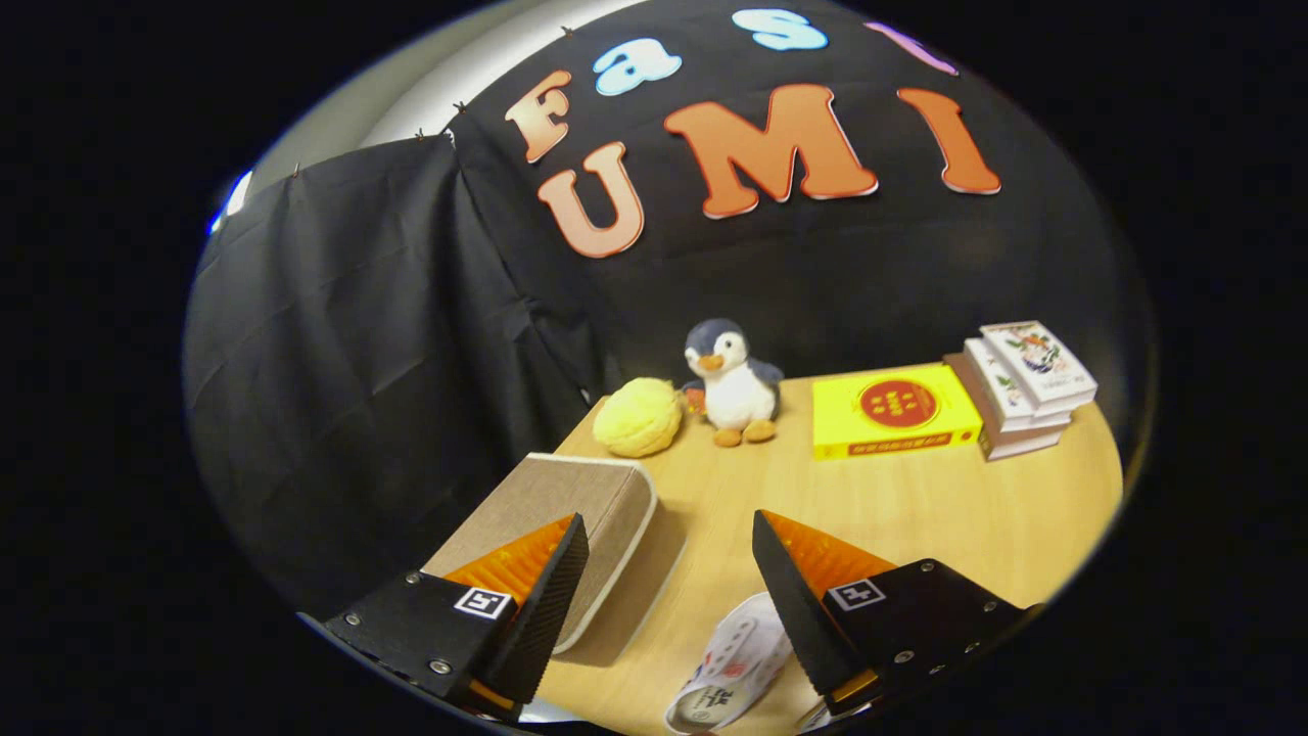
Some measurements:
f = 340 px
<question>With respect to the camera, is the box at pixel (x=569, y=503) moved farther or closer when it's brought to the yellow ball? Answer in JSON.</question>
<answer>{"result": "farther"}</answer>
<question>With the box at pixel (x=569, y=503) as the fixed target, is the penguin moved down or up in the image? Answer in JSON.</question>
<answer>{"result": "down"}</answer>
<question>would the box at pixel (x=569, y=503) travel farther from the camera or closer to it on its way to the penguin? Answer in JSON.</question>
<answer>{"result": "farther"}</answer>
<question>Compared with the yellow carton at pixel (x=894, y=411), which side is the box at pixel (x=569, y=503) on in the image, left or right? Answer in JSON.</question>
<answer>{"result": "left"}</answer>
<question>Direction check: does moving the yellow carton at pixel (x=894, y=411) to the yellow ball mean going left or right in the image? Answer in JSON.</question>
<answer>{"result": "left"}</answer>
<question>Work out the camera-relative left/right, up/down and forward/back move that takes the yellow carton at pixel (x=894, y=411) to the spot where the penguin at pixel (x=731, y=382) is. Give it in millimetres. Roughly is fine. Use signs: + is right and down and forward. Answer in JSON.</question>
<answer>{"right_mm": -240, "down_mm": -49, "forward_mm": 106}</answer>
